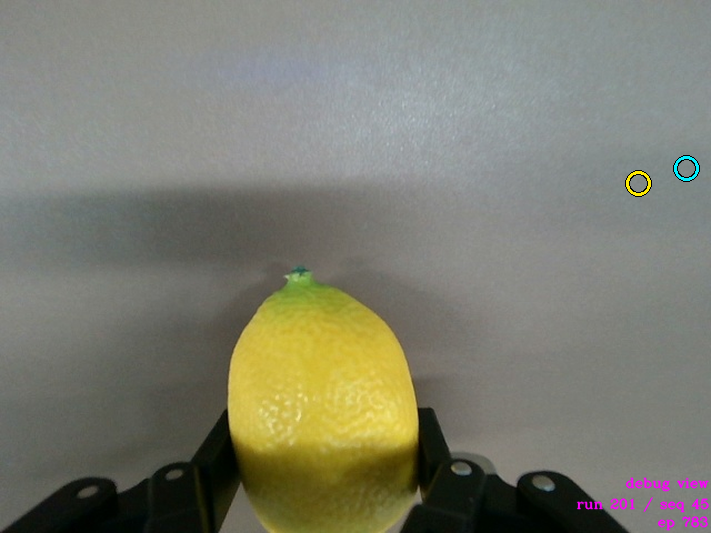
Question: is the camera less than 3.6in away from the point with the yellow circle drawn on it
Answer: no

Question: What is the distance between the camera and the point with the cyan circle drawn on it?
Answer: 6.3in

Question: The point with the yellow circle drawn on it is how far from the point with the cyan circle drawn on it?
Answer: 0.7in

